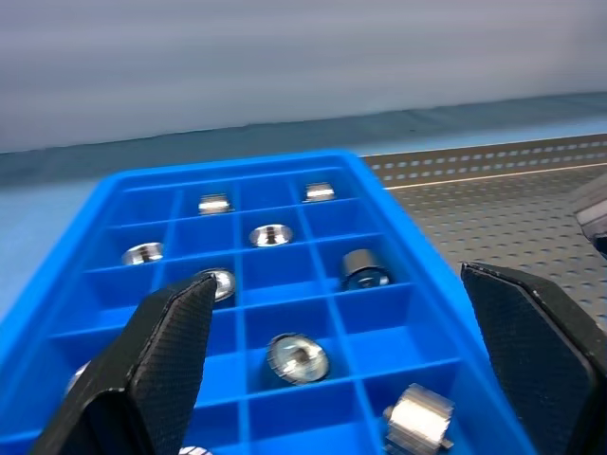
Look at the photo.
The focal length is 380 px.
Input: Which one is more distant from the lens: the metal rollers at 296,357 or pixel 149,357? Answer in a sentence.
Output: Measured from the camera, the farther of the metal rollers at 296,357 and pixel 149,357 is the metal rollers at 296,357.
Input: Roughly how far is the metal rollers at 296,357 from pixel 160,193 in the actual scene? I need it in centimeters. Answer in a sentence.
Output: Taking depth into account, the metal rollers at 296,357 and pixel 160,193 are 21.2 cm apart.
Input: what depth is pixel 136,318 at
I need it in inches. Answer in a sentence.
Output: In this image, the depth of pixel 136,318 is roughly 2.9 in.
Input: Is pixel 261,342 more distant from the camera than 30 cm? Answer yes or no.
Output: no
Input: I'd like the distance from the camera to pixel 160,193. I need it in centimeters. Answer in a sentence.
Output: The z-distance from the camera to pixel 160,193 is 33.2 cm.
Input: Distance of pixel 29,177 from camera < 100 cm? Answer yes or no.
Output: yes
